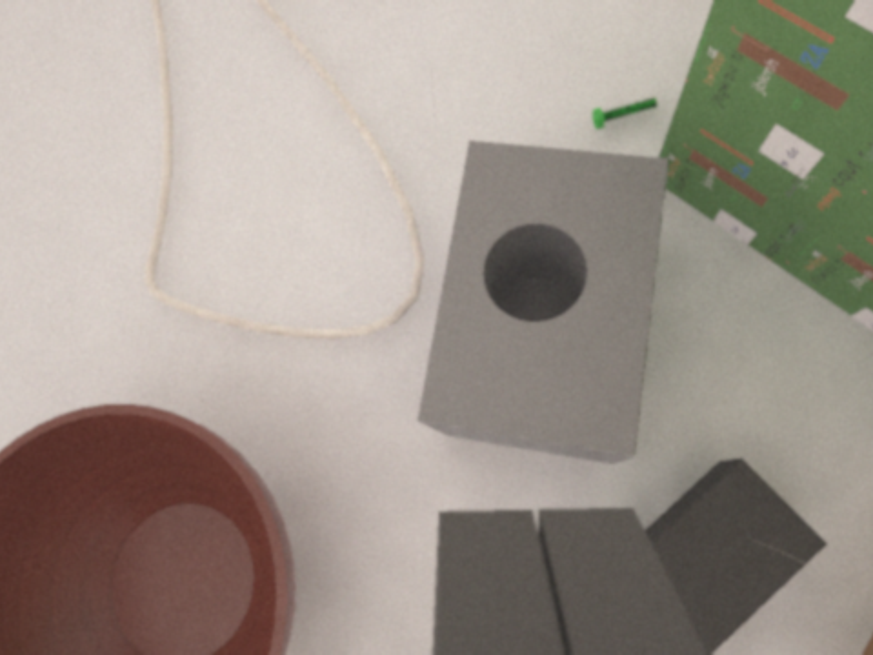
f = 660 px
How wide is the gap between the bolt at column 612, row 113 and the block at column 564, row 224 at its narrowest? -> 0.046 m
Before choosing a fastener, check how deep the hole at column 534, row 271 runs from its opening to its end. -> 0.060 m
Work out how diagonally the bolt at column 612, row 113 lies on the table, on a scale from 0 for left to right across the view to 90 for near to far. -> 13°
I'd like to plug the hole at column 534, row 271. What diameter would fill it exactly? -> 0.035 m
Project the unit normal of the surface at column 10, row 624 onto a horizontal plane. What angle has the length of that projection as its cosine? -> 31°
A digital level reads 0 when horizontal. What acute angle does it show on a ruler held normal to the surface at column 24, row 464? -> 13°
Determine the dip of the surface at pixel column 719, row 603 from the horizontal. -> 0°
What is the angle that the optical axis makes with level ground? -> 74°
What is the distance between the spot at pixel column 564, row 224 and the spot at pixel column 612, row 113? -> 0.102 m
